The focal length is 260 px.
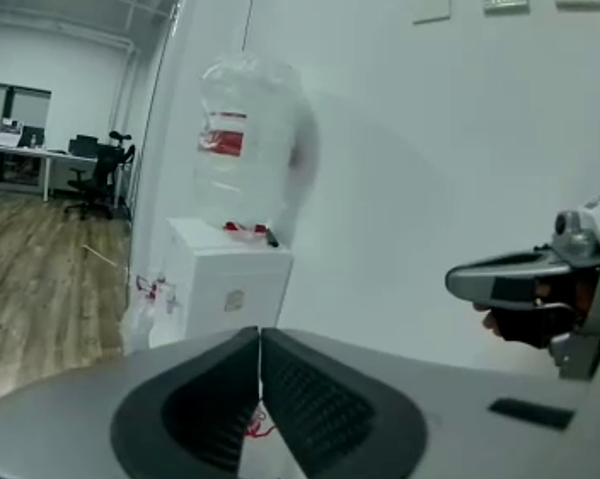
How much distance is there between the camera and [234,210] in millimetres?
597

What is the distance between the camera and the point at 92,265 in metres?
1.787

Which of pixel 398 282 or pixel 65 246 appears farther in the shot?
pixel 65 246

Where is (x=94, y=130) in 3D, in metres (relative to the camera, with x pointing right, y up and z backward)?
(-3.274, 1.698, -3.092)

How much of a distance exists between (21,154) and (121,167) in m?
1.652

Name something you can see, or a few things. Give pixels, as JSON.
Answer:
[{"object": "clear bottle", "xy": [242, 149]}]

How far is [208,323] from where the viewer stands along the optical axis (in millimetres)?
600

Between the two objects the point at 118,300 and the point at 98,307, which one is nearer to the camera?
the point at 98,307

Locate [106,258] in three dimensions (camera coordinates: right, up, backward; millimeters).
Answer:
(-1754, -224, -1979)

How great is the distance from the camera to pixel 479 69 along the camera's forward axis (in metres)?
0.365

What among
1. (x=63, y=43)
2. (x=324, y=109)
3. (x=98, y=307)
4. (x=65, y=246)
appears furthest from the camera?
(x=63, y=43)

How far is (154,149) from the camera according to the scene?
0.989m

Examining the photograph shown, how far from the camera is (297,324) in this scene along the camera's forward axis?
71.5 cm

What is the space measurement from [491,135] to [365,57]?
13.64 inches

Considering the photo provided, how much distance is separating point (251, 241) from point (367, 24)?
628mm

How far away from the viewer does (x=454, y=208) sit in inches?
17.04

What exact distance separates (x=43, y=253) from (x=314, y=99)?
8.274 ft

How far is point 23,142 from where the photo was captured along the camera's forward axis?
240.3cm
